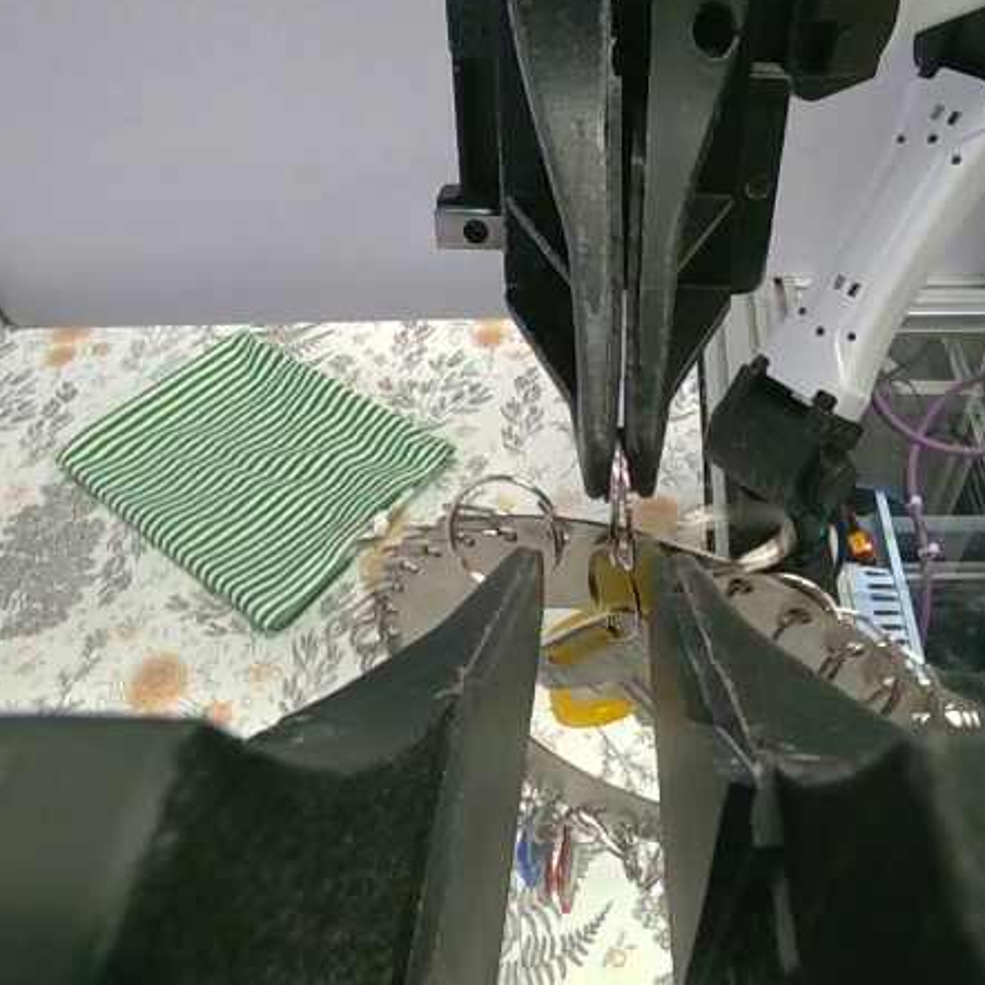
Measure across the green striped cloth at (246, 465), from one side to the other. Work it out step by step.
True span ≈ 19.4 cm
Edges: (171, 556), (322, 375)
Span in the image = √((322 − 171)² + (556 − 375)²) = 236 px
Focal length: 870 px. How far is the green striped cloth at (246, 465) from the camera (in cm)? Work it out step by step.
Depth = focal length × true span / span in the image = 870 × 19.4 / 236 = 71.5 cm
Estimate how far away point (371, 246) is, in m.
0.829
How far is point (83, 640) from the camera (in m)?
0.592
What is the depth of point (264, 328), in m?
0.820
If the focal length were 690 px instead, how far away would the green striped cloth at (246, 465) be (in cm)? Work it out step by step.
Depth = focal length × true span / span in the image = 690 × 19.4 / 236 = 56.7 cm
